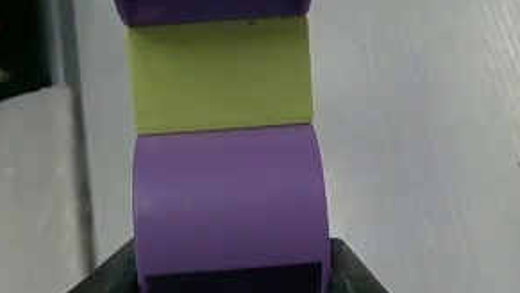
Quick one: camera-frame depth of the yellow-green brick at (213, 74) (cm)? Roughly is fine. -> 12
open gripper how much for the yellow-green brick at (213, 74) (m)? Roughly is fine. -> 0.02
